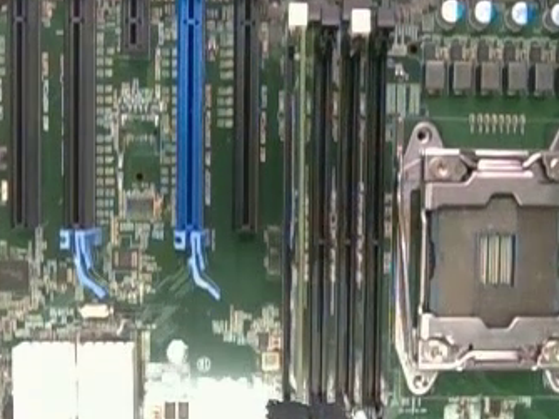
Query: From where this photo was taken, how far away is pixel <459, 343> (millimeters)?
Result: 246 millimeters
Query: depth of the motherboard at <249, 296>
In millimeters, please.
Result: 248 millimeters
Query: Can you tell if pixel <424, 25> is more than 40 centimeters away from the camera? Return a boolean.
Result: False
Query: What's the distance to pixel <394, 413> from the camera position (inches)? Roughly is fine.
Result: 10 inches
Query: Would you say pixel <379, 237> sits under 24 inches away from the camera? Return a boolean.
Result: True
